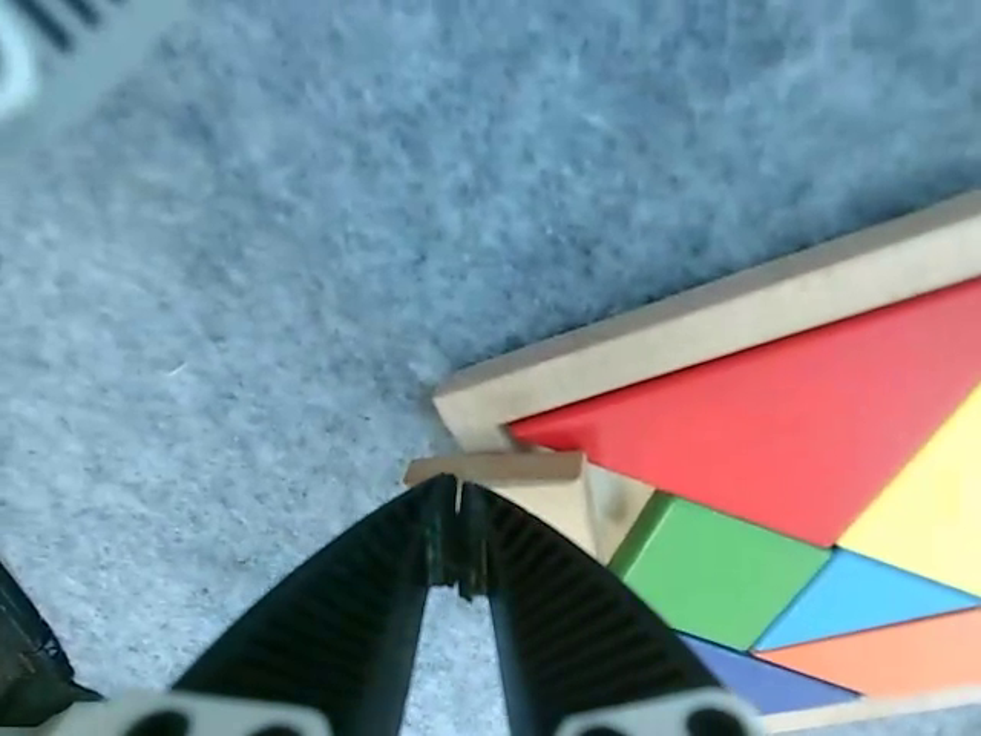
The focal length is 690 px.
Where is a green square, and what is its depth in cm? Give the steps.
Location: (716, 574)
Endpoints: (622, 544), (788, 602)
Size in the image = √((788 - 622)² + (602 - 544)²) = 176 px
Real size ≈ 3.7 cm
Depth = focal length · real size / size in the image = 690 · 3.7 / 176 = 14.5 cm
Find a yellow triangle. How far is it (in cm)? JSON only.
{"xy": [921, 528], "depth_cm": 13.2}
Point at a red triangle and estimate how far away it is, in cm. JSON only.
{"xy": [785, 433], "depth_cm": 12.4}
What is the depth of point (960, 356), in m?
0.113
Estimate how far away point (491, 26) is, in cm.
10.3
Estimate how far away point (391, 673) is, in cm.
9.0
